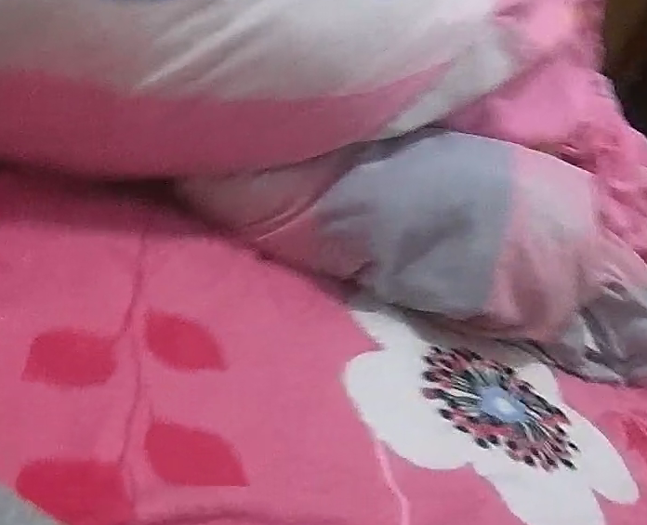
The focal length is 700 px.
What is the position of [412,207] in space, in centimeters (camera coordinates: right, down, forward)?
(6.0, -3.8, 47.5)

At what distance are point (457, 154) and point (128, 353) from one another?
0.930ft

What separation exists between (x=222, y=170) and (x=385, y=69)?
12.6 cm

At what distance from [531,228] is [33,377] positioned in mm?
357

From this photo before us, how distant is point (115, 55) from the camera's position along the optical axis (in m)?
0.356

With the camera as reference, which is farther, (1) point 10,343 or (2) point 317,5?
(2) point 317,5

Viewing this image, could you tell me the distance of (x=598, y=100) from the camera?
0.840 m

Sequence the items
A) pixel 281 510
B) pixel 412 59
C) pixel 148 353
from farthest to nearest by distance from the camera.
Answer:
pixel 412 59 > pixel 148 353 > pixel 281 510

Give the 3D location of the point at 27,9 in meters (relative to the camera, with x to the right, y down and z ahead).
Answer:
(-0.151, -0.134, 0.316)

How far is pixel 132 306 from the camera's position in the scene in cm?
37.2

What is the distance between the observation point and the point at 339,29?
42.5 centimetres

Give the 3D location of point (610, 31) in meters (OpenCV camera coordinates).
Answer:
(1.009, -0.889, 2.302)

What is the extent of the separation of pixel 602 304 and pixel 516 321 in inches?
5.50

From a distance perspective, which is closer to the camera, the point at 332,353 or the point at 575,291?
the point at 332,353

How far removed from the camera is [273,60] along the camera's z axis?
0.406 meters

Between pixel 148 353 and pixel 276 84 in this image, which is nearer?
pixel 148 353

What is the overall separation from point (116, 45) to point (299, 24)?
114 millimetres

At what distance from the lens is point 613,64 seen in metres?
2.384

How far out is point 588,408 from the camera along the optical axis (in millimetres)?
536

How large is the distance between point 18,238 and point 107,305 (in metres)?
0.072

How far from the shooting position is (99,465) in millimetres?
256

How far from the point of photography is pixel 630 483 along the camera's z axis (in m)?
0.450

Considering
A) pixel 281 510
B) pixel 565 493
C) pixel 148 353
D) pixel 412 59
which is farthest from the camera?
pixel 412 59
